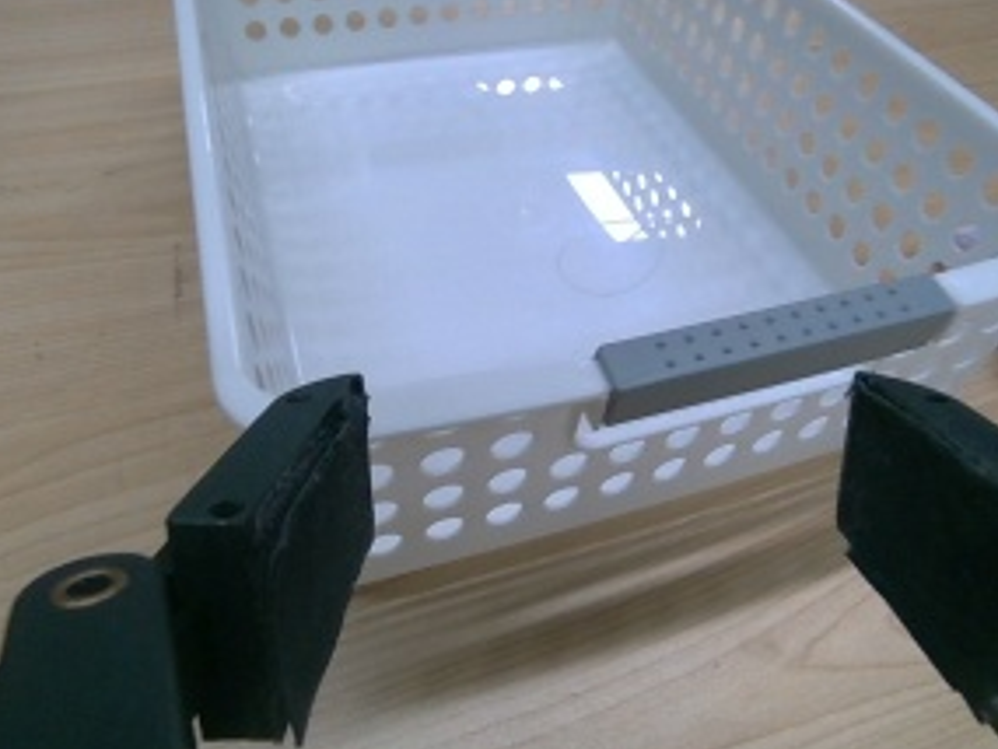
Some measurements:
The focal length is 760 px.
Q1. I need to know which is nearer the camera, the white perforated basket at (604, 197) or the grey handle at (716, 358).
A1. grey handle

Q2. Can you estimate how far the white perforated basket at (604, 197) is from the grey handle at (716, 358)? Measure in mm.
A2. 184

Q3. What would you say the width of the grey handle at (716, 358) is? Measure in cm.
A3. 1.4

